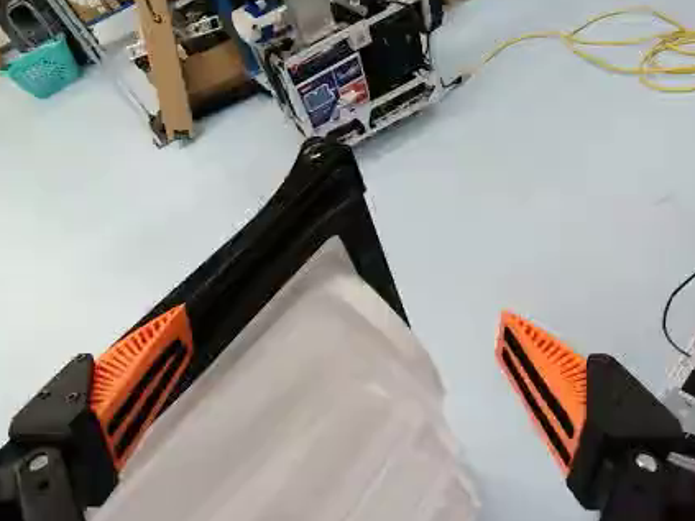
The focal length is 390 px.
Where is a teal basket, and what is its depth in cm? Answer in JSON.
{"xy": [45, 69], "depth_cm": 319.8}
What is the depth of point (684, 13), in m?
1.53
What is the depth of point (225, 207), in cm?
159.1
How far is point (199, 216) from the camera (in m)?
1.61
